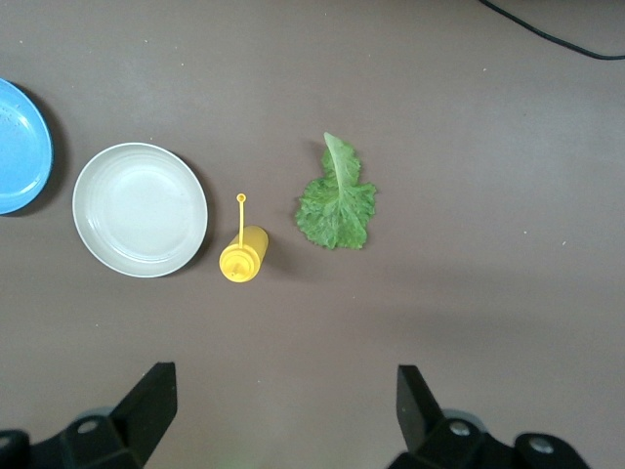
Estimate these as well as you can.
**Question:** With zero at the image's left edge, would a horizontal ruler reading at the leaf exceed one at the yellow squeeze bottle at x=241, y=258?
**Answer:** yes

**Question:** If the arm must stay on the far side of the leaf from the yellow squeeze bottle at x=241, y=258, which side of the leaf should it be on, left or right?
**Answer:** right

